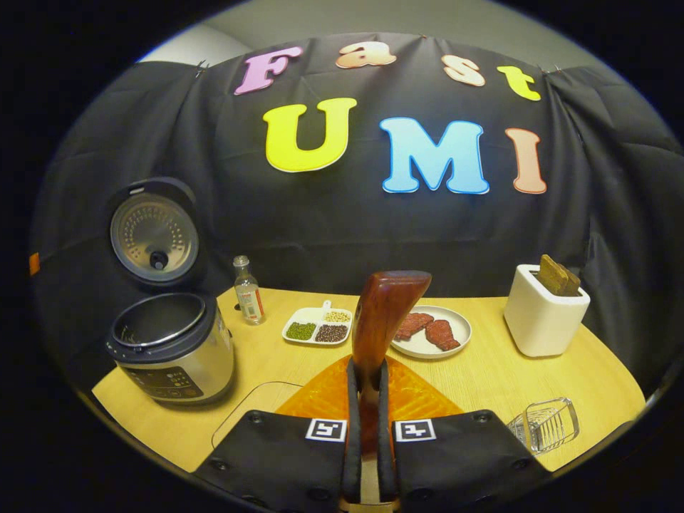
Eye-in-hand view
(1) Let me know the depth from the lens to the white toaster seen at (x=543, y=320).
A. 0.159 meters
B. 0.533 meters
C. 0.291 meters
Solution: C.
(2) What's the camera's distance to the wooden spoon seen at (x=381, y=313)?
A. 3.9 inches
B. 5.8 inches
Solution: A.
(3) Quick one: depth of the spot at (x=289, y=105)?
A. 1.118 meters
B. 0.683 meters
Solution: B.
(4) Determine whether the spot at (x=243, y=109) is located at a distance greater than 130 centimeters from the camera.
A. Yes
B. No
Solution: B.
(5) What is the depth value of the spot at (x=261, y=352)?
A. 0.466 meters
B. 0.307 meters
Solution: A.
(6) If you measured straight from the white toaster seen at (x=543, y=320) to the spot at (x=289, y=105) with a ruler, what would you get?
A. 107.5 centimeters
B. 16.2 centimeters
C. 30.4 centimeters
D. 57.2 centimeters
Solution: A.
